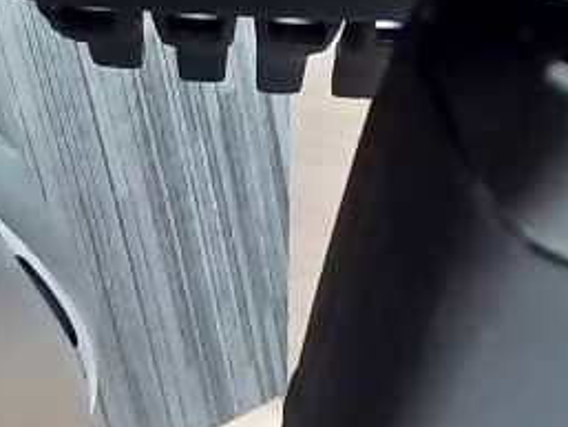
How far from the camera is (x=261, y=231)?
715mm

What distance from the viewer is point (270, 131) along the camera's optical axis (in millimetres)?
692

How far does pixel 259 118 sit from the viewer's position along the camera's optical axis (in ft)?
2.234

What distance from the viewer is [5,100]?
54.3cm

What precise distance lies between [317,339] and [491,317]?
0.030 metres

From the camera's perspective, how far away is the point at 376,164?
6.4 centimetres

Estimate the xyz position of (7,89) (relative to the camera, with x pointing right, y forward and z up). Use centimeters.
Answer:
(-23.4, 54.2, 10.5)

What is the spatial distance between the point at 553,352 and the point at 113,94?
57.7cm

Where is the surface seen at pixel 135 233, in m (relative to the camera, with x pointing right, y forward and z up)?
(-0.145, 0.636, -0.018)

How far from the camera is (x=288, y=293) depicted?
0.751 meters

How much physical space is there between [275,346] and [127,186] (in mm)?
263

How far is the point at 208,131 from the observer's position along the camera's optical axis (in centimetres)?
65.3

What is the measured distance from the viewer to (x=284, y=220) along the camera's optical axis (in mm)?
727

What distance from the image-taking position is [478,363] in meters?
0.055

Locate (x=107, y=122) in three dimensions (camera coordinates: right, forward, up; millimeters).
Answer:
(-163, 593, 84)
